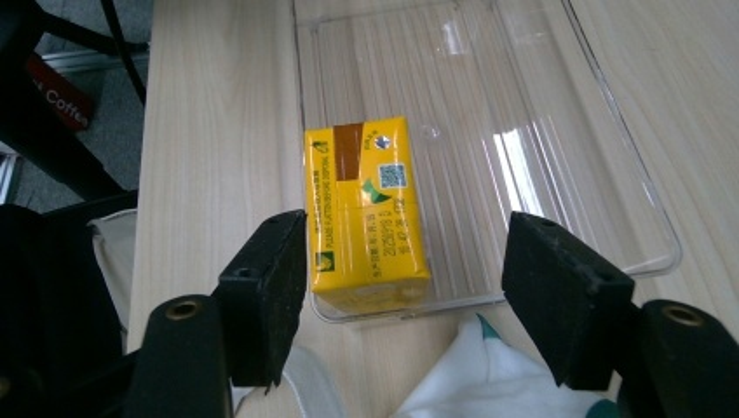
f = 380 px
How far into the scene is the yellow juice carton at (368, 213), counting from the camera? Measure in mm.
133 mm
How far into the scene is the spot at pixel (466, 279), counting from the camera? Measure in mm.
231 mm
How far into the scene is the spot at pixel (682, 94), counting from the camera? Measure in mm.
263 mm
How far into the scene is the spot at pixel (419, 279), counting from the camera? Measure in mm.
128 mm
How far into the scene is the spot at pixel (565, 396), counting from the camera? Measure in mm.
167 mm
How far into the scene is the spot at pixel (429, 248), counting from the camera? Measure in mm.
240 mm
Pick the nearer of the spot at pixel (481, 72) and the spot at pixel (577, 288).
the spot at pixel (577, 288)
